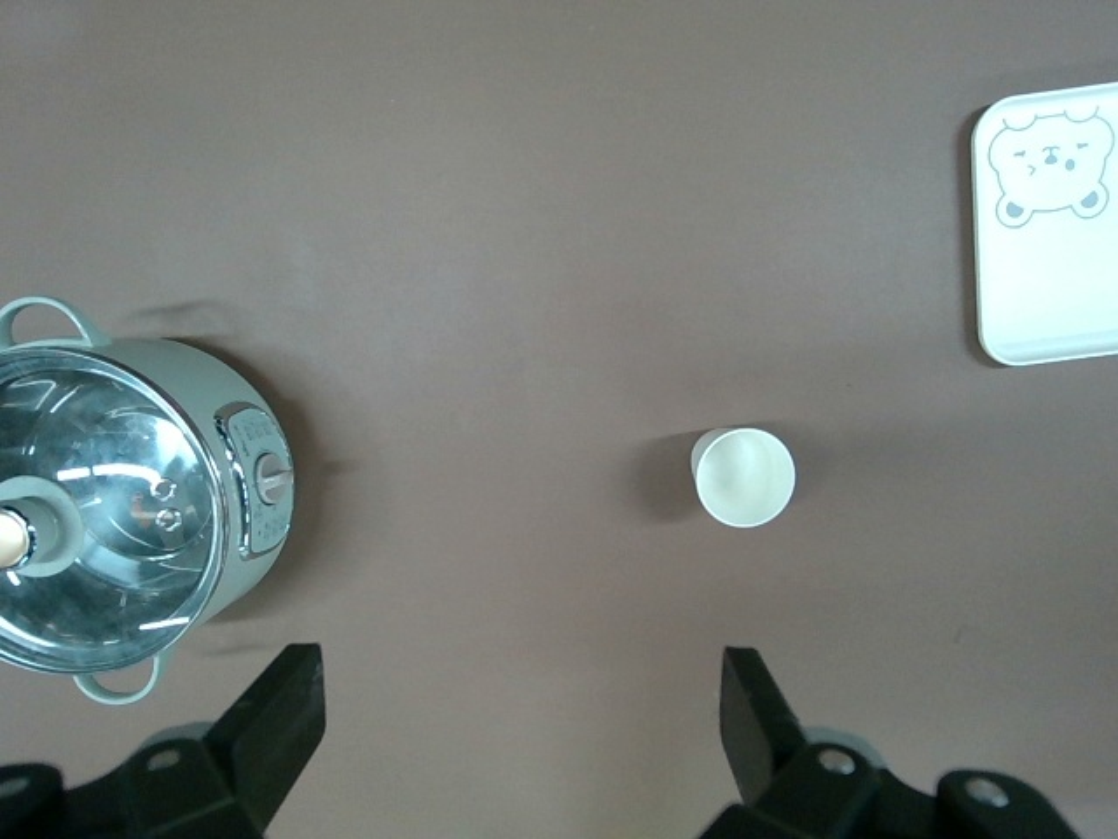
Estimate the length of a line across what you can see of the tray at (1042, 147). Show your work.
Actual size ≈ 22.0 cm
Opposite edges: (1044, 93), (1044, 360)
Size in pixels = 360 − 93 = 267 px
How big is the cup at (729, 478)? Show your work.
Actual size ≈ 7.8 cm
Opposite edges: (694, 478), (793, 478)
Size in pixels = 793 − 694 = 99 px
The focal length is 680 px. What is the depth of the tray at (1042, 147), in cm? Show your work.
Depth = focal length × actual size / size in pixels = 680 × 22.0 / 267 = 56.0 cm
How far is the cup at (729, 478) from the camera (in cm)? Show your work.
Depth = focal length × actual size / size in pixels = 680 × 7.8 / 99 = 53.6 cm
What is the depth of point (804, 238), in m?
0.58
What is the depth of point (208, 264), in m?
0.59
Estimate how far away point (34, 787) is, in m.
0.10
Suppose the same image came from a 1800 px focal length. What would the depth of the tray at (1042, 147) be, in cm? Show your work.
Depth = focal length × actual size / size in pixels = 1800 × 22.0 / 267 = 148.3 cm
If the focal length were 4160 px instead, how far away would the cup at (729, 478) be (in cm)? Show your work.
Depth = focal length × actual size / size in pixels = 4160 × 7.8 / 99 = 327.8 cm
